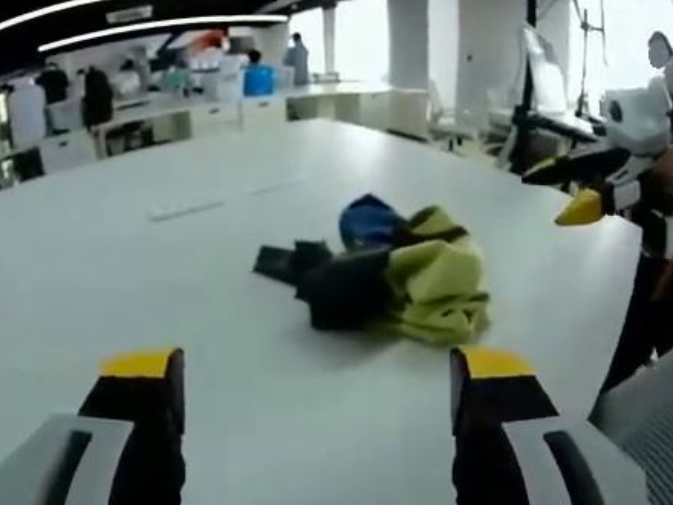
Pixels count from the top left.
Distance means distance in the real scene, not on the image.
Pixel (334, 263) and pixel (239, 211) sit about 272 mm from each other.
Of pixel (219, 410) and pixel (519, 369), nearest the camera position is pixel (519, 369).
The segment joining pixel (219, 410) and pixel (245, 110) has a length of 2365 mm.
